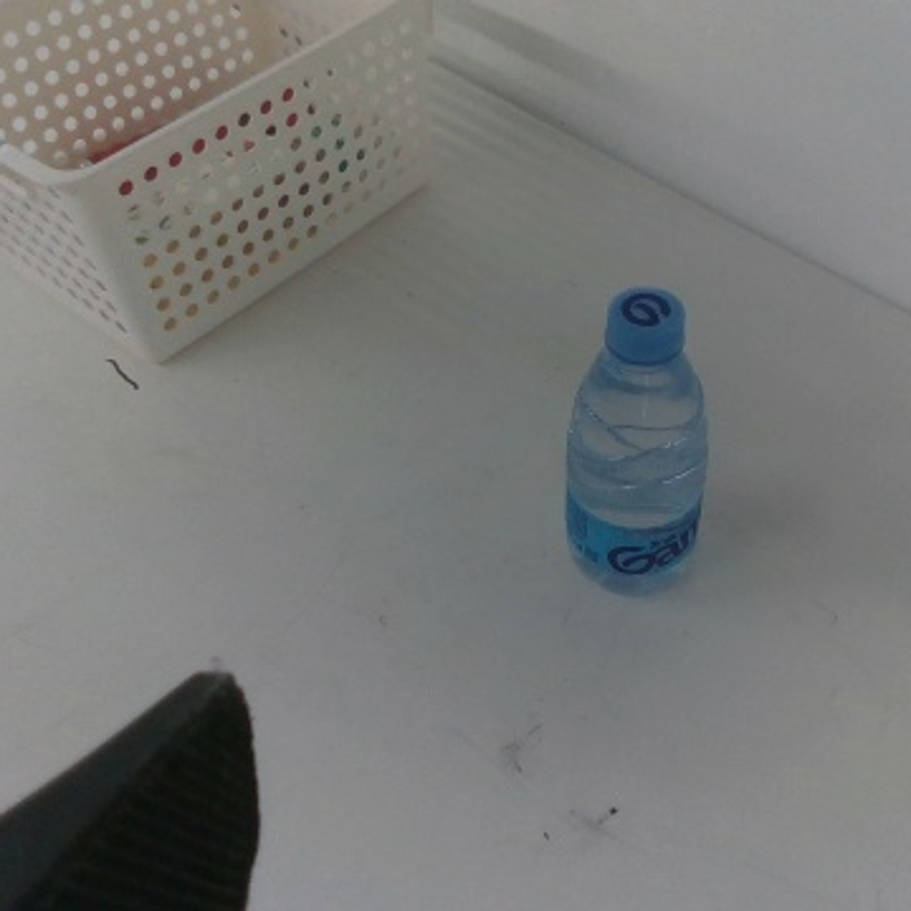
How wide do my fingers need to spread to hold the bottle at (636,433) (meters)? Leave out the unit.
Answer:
0.059
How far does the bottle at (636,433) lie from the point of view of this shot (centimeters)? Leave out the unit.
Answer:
47.7
